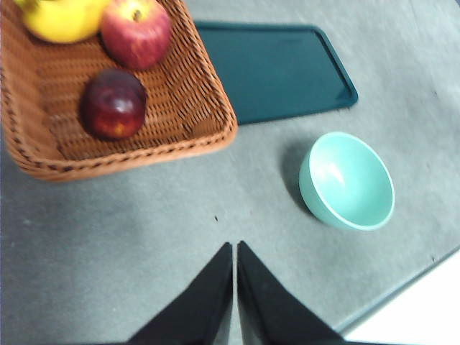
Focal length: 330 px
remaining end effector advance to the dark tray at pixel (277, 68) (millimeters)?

Still 400 millimeters.

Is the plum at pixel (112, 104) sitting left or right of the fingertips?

Left.

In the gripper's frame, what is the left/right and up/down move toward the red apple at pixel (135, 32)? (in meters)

To center the red apple at pixel (135, 32) on the tool axis, the gripper moves 0.097 meters to the left and 0.087 meters up.

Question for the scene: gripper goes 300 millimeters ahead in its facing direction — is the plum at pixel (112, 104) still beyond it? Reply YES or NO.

NO.

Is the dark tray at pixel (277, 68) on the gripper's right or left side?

Right!

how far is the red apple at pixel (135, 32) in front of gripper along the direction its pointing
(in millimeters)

The red apple at pixel (135, 32) is 237 millimeters ahead.

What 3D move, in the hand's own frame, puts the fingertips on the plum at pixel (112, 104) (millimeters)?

Measured from the fingertips in the gripper frame, the plum at pixel (112, 104) lies 106 millimeters to the left, 28 millimeters up and 179 millimeters forward.

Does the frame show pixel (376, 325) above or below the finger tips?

In the frame, pixel (376, 325) is below the finger tips.

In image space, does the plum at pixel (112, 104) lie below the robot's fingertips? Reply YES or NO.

NO.

